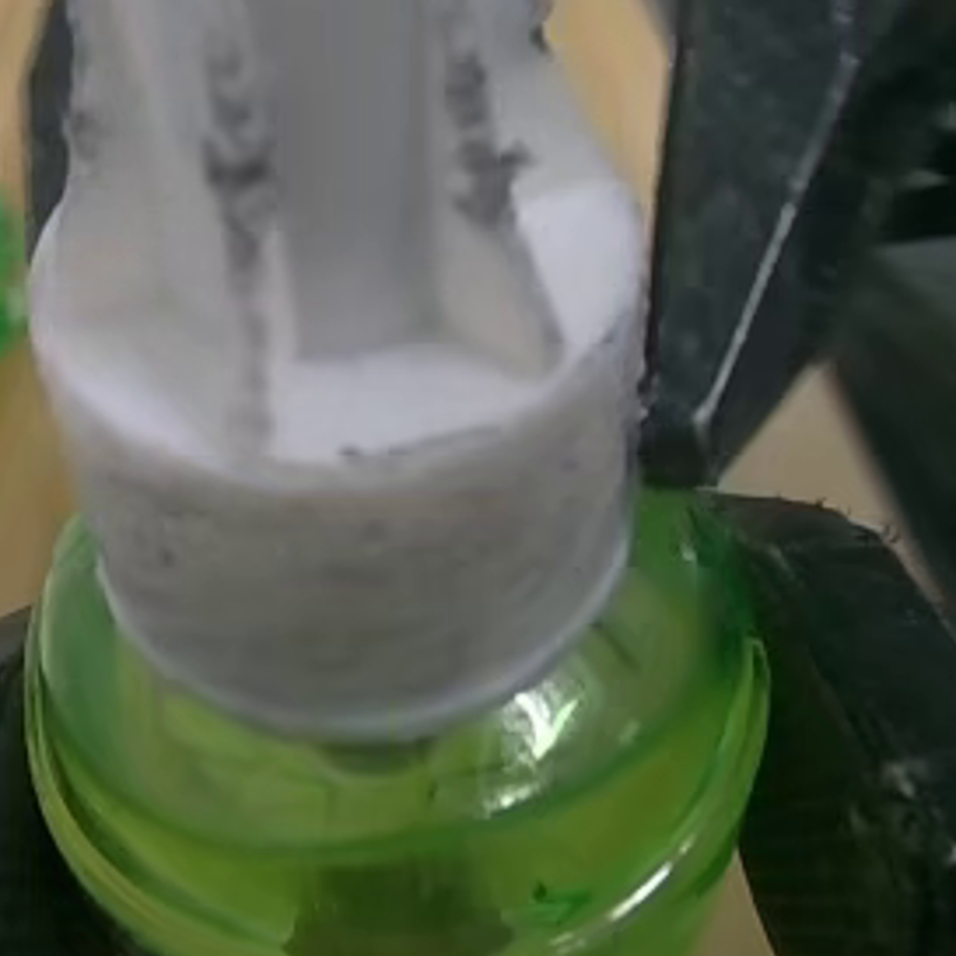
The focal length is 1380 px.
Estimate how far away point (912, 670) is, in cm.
7.0
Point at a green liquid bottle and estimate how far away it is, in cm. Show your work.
Location: (411, 929)
Edges: (53, 836), (745, 797)
Apparent size = √((745 − 53)² + (836 − 797)²) = 693 px
True size ≈ 3.7 cm
Distance = focal length × true size / apparent size = 1380 × 3.7 / 693 = 7.4 cm
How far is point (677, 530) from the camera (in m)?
0.07
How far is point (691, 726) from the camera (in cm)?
7.2
